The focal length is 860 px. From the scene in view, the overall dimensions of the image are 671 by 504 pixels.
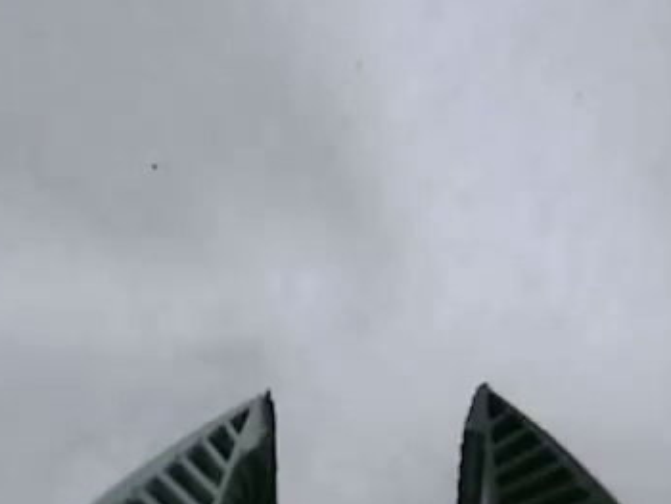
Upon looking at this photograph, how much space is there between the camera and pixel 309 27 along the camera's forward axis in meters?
0.153

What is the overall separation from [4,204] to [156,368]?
1.54 inches

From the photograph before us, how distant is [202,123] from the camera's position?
0.153 meters

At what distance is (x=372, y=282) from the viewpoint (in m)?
0.158

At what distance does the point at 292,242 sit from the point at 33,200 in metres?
0.046

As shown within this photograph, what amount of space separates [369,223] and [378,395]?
32 millimetres

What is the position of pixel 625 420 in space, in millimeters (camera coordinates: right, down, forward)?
(55, 32, 166)

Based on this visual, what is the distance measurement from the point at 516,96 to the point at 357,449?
7.1cm

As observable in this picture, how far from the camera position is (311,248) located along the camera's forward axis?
15.7cm

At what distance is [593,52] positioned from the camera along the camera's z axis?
0.158 metres

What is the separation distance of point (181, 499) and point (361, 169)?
0.075 m

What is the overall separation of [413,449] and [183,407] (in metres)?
0.044

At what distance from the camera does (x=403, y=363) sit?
0.526ft

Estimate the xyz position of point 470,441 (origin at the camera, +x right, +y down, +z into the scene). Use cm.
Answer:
(1.9, 2.6, 11.9)

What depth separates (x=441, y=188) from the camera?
0.158 metres

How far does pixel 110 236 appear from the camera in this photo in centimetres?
15.3

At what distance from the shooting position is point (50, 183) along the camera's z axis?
0.496ft

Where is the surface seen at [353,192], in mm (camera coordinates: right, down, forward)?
(3, -11, 156)
